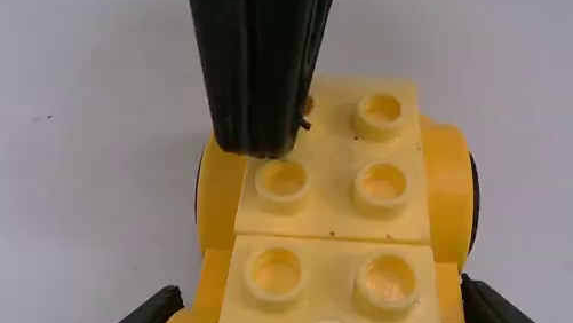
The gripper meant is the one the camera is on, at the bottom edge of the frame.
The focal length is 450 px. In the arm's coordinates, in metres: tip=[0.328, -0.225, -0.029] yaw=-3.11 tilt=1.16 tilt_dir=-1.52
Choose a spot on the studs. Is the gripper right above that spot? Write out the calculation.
Studs: pixel (380, 187)
Where the gripper would land: (323, 308)
Error right in the picture ≈ 0.011 m
Error up in the picture ≈ 0.010 m
Picture right, in the arm's axes = (cos(yaw), sin(yaw)) = (cos(-3.11), sin(-3.11)) = (-1.000, -0.032)
Picture up, in the arm's axes = (-sin(yaw), cos(yaw)) = (0.032, -1.000)
Move = error right * picture right + error up * picture up = 0.011 * (-1.000, -0.032) + 0.010 * (0.032, -1.000) = (-0.011, -0.010) m
New position = tip + move = (0.328, -0.225) + (-0.011, -0.010) = (0.317, -0.235) m
Length of the move = sqrt((-0.011)^2 + (-0.010)^2) = 0.015 m
Lined up (within 0.02 m)? 0.015 < 0.02, so yes
